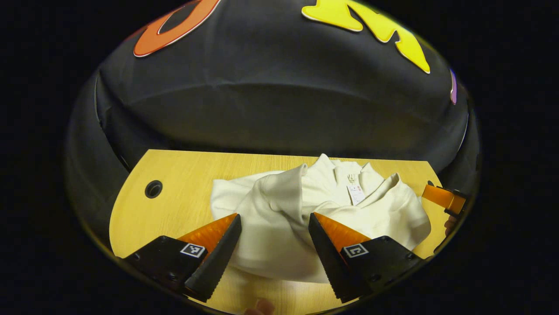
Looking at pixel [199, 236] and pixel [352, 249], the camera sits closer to pixel [352, 249].
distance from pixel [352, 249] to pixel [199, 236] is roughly eleven centimetres
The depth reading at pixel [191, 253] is five centimetres.
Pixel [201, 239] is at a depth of eight centimetres.
